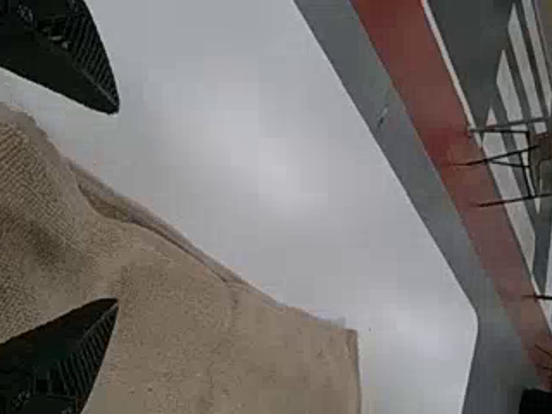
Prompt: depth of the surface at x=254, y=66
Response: 0.34 m

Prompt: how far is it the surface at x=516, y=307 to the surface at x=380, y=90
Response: 3.22 m

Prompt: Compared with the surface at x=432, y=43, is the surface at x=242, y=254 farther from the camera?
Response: No

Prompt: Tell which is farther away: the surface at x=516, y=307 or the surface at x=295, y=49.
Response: The surface at x=516, y=307

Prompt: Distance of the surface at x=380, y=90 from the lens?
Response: 2.17 m

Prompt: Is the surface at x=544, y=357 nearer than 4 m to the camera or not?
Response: No

